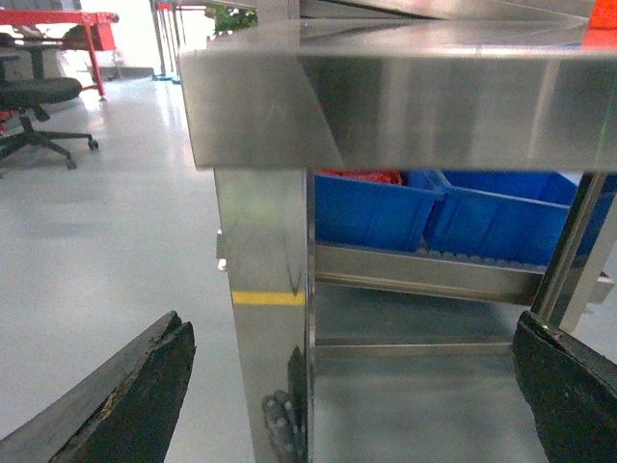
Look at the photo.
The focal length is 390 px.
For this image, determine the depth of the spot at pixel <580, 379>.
7.6 centimetres
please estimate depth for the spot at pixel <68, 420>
6.4 centimetres
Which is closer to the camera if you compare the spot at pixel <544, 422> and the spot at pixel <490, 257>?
the spot at pixel <544, 422>
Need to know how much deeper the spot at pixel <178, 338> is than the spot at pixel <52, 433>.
2.9 centimetres
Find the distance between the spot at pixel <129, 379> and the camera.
7.3 centimetres
